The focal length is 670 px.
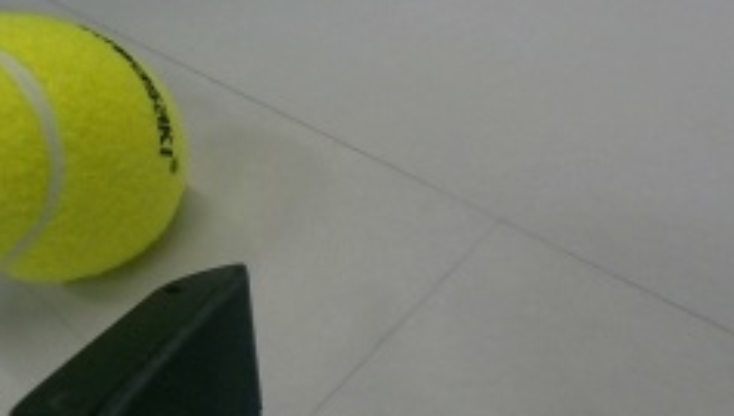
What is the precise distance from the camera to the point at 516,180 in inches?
7.53

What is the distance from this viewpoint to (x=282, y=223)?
200mm

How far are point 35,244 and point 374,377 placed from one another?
0.083 meters

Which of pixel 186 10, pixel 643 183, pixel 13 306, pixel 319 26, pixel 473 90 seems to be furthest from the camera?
pixel 186 10

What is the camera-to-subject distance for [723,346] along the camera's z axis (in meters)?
0.140

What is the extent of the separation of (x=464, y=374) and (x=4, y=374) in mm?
118

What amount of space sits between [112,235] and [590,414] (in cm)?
12.1

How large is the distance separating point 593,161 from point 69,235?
13.7cm

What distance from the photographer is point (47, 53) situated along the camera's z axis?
0.548ft

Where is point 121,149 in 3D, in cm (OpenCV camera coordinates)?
(-5.6, -1.3, 16.9)

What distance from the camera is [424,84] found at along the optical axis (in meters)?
0.233

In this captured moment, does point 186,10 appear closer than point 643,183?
No

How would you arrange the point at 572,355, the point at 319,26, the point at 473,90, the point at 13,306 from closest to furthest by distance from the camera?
the point at 572,355 → the point at 13,306 → the point at 473,90 → the point at 319,26

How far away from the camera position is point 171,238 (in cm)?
20.6

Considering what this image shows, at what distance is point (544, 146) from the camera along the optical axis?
0.653 ft

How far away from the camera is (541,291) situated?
0.533ft

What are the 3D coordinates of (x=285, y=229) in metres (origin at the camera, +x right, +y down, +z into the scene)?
(-0.022, 0.006, 0.198)

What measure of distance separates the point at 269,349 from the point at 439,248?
51 millimetres

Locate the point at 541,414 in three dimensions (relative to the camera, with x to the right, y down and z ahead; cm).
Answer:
(3.8, 4.5, 14.0)

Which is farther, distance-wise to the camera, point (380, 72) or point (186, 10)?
point (186, 10)

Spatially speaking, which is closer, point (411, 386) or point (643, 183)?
point (411, 386)

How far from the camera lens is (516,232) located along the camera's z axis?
178 mm

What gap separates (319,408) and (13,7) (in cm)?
26.8
